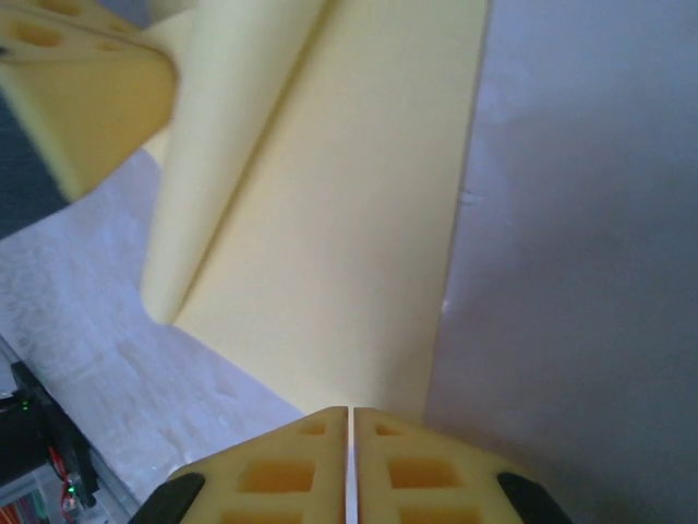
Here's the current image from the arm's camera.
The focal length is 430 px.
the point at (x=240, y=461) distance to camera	7 centimeters
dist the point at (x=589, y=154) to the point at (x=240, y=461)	7 centimeters
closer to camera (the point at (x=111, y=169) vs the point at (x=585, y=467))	the point at (x=585, y=467)
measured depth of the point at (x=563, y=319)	7 centimeters
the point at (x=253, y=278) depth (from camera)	12 centimeters
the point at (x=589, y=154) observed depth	6 centimeters
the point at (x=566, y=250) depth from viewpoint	6 centimeters
